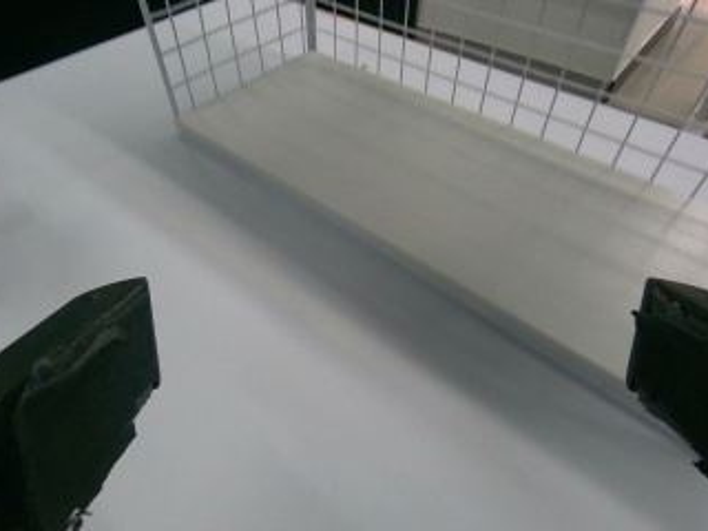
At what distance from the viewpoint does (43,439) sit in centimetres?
5.8

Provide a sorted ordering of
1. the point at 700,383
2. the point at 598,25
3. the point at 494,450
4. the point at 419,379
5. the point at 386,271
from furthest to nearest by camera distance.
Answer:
the point at 598,25 > the point at 386,271 > the point at 419,379 > the point at 494,450 > the point at 700,383

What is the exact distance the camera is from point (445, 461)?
0.21 m

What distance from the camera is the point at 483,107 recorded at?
0.39 m

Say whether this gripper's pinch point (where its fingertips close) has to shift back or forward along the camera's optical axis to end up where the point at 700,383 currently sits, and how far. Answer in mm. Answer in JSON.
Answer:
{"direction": "back", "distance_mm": 40}

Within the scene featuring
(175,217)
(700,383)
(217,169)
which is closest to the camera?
(700,383)

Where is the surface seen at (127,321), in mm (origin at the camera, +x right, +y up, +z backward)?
(-37, -9, -77)

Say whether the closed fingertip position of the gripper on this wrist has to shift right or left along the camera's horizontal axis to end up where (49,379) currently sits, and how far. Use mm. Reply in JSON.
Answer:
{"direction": "left", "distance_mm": 46}

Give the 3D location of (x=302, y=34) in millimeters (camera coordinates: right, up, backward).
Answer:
(-49, 216, -447)

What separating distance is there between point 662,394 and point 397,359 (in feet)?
0.56

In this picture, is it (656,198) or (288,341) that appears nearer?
(288,341)

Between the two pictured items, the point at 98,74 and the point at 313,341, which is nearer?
the point at 313,341

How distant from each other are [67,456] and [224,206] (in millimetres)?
273

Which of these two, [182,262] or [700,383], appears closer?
[700,383]

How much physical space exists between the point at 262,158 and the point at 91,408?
0.28m

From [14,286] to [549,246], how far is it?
0.31m

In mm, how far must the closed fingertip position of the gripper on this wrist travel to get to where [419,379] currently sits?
137

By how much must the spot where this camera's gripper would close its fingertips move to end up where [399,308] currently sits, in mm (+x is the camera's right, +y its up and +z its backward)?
(17, -17, -154)

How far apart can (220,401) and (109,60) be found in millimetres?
394

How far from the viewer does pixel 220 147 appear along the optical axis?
345 millimetres

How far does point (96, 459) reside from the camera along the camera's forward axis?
68 mm

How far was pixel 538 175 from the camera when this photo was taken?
1.042 feet

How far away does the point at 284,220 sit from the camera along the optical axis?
0.31 m

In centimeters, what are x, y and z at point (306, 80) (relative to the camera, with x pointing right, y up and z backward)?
(-4.0, 15.6, -40.4)

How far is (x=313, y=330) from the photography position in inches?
10.13

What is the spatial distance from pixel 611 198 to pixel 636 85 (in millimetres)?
1723

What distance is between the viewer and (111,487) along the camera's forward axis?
20.7 cm
